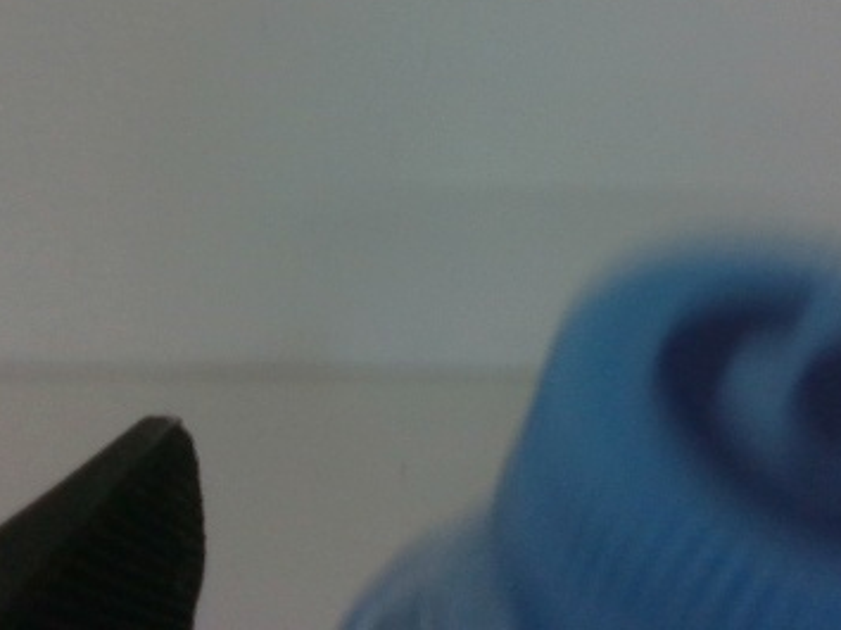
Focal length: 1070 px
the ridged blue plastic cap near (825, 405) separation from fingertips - 19.2 centimetres
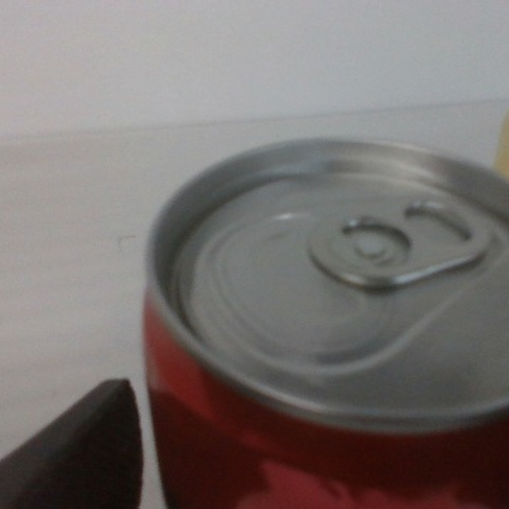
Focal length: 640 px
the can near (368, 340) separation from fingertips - 12.8 centimetres
